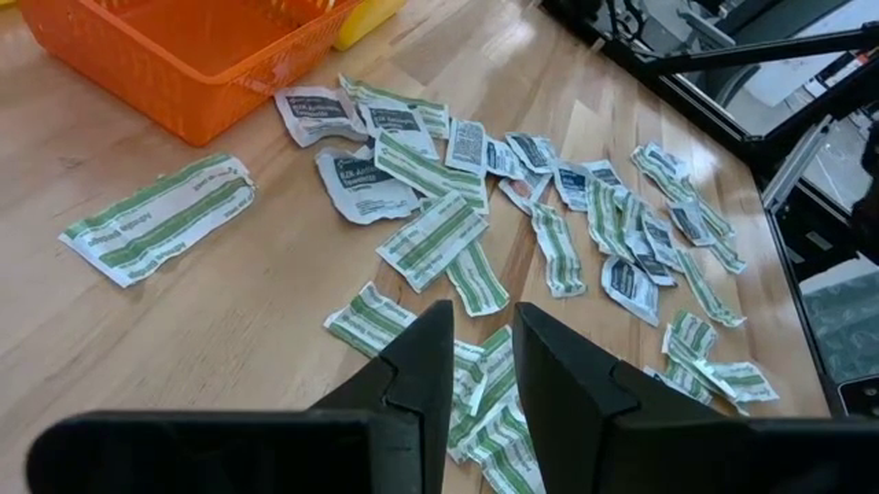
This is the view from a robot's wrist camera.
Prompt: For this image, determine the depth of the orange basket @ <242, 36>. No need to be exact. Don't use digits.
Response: Thirty centimetres

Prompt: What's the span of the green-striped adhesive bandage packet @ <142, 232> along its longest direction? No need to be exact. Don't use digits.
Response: Eight centimetres

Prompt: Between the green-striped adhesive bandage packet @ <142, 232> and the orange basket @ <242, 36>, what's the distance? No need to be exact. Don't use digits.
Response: Seventeen centimetres

